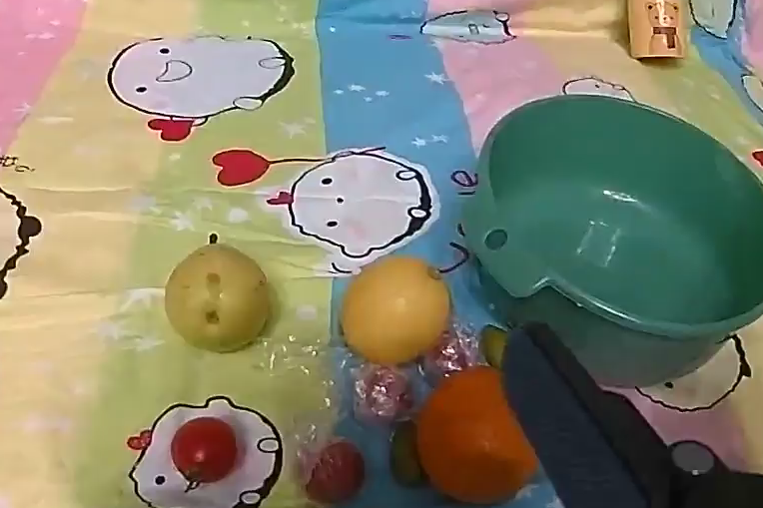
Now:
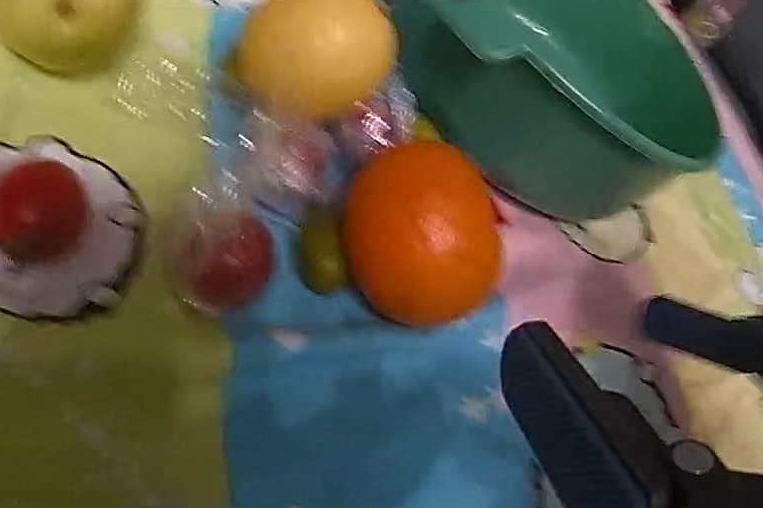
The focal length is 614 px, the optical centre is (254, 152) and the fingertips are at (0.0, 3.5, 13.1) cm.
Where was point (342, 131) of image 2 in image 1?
[425, 363]
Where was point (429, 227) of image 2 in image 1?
[474, 435]
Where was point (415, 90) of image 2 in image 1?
[494, 311]
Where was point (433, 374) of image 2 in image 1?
out of view
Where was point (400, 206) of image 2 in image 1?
[453, 422]
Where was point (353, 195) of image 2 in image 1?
[425, 414]
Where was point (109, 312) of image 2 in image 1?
out of view
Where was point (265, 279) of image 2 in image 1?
[357, 481]
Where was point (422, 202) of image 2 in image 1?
[468, 418]
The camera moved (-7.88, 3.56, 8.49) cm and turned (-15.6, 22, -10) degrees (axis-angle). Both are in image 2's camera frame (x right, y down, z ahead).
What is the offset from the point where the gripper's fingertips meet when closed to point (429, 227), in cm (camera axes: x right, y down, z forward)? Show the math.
In image 1: (474, 435)
Lens distortion: large, but it has little effect on this depth
Corrected for the turn = (474, 435) rotated by (15.6, -22, 10) degrees = (190, 252)
Disparity in x = 190 − 429 = -239 px
Pixels from centre = 190 − 254 = -64 px
Depth = (focal length × move right − pixels from centre × move ahead) / disparity = (614 × (-7.88) − (-64) × 8.49) / (-239) = (-4838.32 − (-543.36)) / (-239) = -4294.96 / (-239) = 18.0 cm
Right of the camera ≈ 5.3 cm
Down from the camera ≈ 2.3 cm
From the fingertips = (right, down, depth) − fingertips = (5.3, 2.3, 18.0) − (0.0, 3.5, 13.1) = (5.3, -1.2, 4.9) cm
Is that point where the fingertips would close? no
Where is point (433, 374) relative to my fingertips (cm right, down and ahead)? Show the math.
In image 1: out of view, so can't triangulate
Depth ≈ 19.9 cm
Right of the camera ≈ 6.3 cm
Down from the camera ≈ 7.8 cm
From the fingertips = (right, down, depth) − fingertips = (6.3, 7.8, 19.9) − (0.0, 3.5, 13.1) = (6.3, 4.3, 6.8) cm
Is that point where the fingertips would close? no
